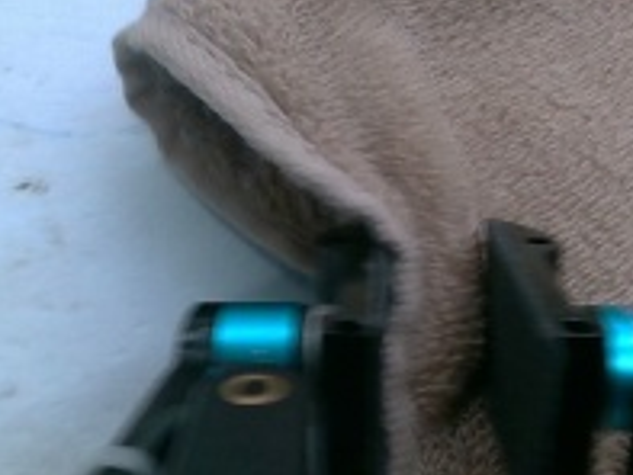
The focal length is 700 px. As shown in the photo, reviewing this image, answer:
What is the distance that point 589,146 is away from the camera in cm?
12.0

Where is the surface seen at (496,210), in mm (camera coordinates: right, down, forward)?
(28, -4, 106)

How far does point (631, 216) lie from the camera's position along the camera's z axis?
110mm

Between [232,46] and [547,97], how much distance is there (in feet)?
0.202

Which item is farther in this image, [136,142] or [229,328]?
[136,142]

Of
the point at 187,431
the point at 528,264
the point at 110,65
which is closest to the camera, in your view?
the point at 187,431

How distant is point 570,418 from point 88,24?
0.117 m

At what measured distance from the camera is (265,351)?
0.259ft

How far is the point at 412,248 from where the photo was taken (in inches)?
3.60

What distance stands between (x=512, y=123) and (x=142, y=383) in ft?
0.244

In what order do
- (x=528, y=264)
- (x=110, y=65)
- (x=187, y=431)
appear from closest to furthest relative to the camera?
1. (x=187, y=431)
2. (x=528, y=264)
3. (x=110, y=65)

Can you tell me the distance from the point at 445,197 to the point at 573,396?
36 millimetres

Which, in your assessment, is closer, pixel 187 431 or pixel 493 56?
pixel 187 431

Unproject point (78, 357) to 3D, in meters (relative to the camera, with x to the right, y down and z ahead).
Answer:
(-0.035, 0.018, 0.107)

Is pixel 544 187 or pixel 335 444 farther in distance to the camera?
pixel 544 187

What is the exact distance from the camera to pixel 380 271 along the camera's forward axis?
0.088 meters

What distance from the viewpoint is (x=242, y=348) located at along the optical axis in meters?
0.079

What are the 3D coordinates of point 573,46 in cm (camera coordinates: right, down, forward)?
(5.2, -3.8, 13.7)

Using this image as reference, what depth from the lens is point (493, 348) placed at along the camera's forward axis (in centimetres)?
9.0

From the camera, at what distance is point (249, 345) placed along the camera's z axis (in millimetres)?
79

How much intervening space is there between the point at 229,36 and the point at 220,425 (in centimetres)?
5.6

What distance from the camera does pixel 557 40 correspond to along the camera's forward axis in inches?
5.40

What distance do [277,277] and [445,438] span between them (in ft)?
0.102
